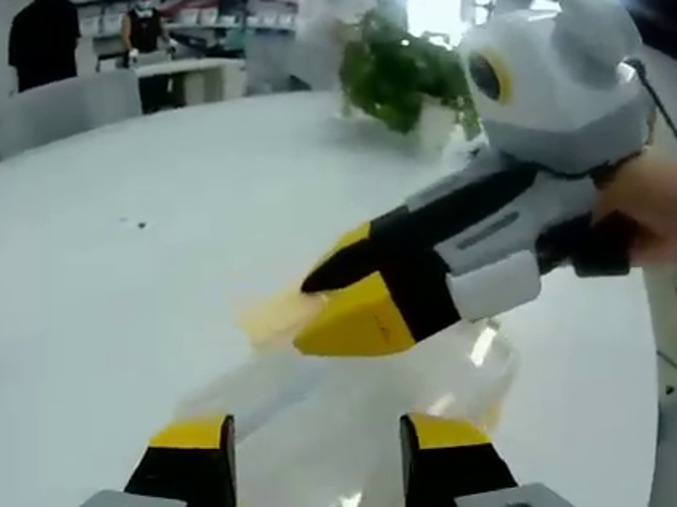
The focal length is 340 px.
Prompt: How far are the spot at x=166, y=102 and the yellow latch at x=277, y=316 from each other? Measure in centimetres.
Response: about 377.8 cm

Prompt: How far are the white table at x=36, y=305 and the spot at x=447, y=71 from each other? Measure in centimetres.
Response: about 72.9 cm

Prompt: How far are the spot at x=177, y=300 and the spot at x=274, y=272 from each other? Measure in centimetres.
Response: about 9.3 cm

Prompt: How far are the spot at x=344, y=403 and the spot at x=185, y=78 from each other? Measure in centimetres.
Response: about 358.4 cm

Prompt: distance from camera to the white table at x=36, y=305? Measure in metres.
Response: about 0.221 m

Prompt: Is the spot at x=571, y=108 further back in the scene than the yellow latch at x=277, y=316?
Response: no

